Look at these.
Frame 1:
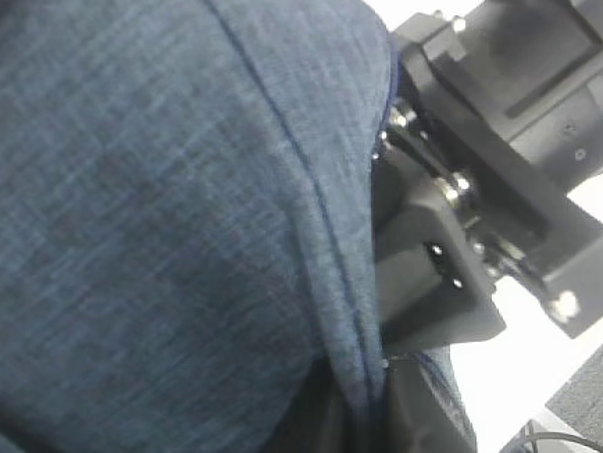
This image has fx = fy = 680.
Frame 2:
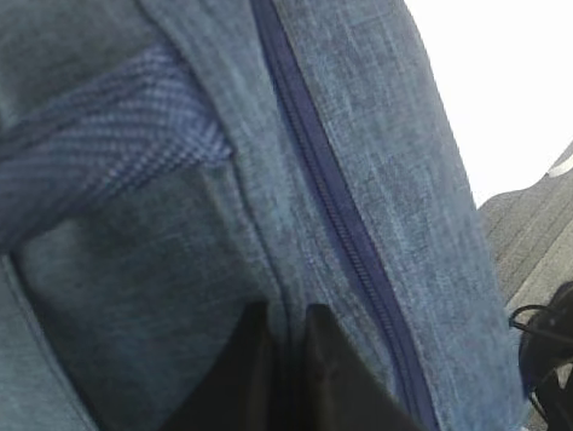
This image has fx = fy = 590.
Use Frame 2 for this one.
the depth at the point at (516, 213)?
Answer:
Looks like 149.7 cm.
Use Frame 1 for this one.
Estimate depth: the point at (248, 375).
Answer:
It's 11.8 cm away.
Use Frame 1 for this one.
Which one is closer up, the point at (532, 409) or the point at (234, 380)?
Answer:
The point at (234, 380) is closer to the camera.
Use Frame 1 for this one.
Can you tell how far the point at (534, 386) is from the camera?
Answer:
38.8 cm from the camera.
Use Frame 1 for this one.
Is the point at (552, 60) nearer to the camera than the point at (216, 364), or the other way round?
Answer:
The point at (216, 364) is closer to the camera.
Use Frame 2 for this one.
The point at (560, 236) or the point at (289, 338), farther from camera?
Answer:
I'd go with the point at (560, 236).
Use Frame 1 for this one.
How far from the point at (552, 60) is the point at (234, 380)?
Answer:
Approximately 13.0 cm.
